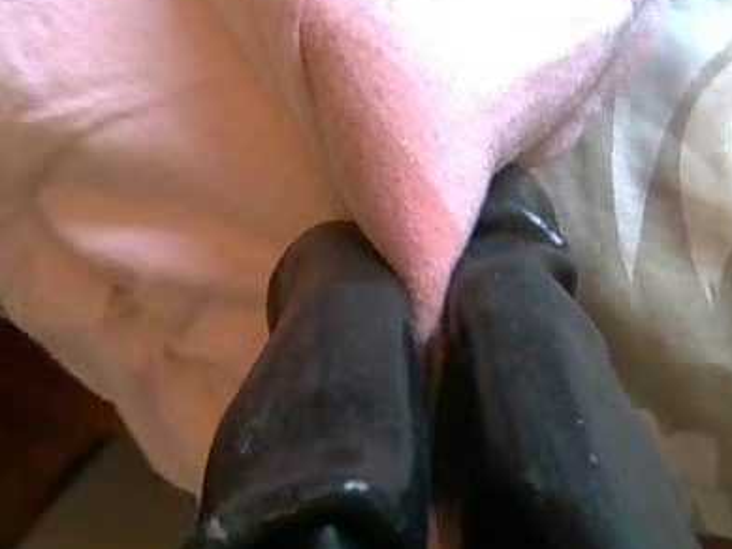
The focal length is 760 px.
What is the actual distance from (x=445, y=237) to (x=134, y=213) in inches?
2.70

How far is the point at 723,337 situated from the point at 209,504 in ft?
0.533

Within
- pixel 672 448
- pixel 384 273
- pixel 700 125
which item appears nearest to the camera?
pixel 384 273

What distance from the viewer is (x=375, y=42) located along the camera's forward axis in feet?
0.239

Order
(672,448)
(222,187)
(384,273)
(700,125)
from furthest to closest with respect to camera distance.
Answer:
1. (672,448)
2. (700,125)
3. (222,187)
4. (384,273)

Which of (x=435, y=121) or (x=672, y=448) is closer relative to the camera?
(x=435, y=121)

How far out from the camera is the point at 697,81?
0.596ft

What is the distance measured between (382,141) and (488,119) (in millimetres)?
13

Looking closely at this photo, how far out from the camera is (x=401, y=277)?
0.232 feet

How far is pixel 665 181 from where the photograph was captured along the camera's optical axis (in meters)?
0.183

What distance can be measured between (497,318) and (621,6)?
0.089m

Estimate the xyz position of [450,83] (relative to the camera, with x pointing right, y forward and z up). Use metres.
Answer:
(0.008, 0.075, 0.019)

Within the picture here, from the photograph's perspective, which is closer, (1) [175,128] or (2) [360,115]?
(2) [360,115]

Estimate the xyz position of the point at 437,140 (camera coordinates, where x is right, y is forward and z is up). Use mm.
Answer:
(7, 72, 13)

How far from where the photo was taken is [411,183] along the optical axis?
7.1 cm

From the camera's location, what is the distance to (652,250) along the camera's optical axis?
18.6 centimetres

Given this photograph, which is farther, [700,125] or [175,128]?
[700,125]

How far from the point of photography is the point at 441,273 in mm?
71

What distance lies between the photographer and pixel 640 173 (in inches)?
7.21

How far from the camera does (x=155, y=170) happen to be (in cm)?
11.5

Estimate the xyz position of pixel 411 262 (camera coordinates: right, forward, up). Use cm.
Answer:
(0.4, 7.1, 0.1)

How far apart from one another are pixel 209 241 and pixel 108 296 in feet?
0.106

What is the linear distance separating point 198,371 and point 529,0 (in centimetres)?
8.2
